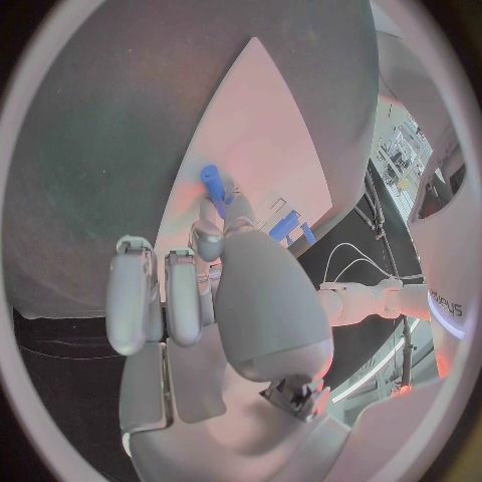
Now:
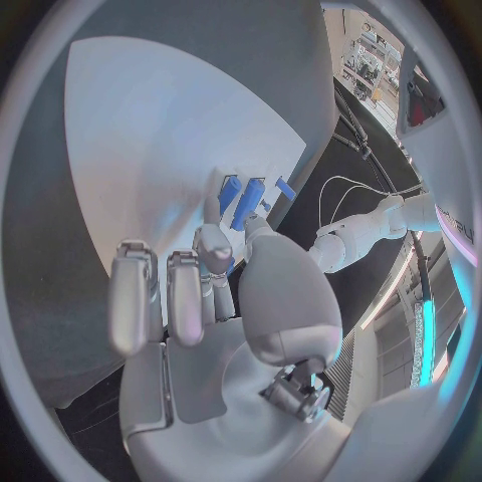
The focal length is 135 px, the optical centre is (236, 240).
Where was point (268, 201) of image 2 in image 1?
[292, 237]
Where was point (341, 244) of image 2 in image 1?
[340, 303]
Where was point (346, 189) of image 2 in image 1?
[355, 258]
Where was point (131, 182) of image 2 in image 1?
[231, 161]
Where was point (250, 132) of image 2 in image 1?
[303, 176]
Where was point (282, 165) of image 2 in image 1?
[311, 212]
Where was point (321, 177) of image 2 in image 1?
[336, 240]
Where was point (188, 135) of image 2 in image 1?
[274, 157]
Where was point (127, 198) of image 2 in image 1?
[222, 169]
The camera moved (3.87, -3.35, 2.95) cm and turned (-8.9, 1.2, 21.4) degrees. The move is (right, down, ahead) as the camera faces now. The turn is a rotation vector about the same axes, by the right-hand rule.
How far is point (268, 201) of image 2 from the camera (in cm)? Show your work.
In image 1: (292, 237)
Lens distortion: too large to triangulate
Estimated depth ≈ 29.4 cm
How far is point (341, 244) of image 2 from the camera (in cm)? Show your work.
In image 1: (340, 303)
Lens distortion: too large to triangulate
Estimated depth ≈ 27.7 cm
